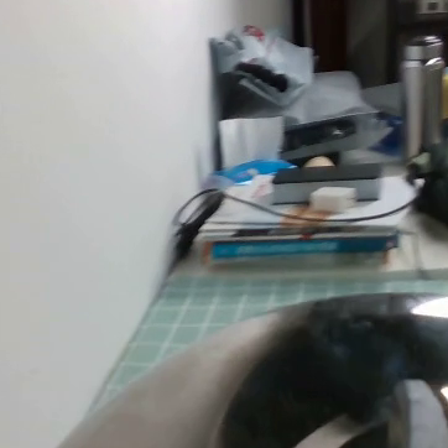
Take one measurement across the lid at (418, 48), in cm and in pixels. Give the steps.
Actual span ≈ 9.0 cm
Edges: (405, 48), (442, 48)
Span in pixels = 442 - 405 = 37 px
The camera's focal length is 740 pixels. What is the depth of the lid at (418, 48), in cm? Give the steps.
Depth = focal length · actual span / span in pixels = 740 · 9.0 / 37 = 180.0 cm
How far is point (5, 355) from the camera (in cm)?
67.5
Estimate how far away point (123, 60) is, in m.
0.994
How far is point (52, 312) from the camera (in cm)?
77.4
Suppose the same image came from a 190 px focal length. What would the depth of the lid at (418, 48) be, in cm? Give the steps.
Depth = focal length · actual span / span in pixels = 190 · 9.0 / 37 = 46.2 cm
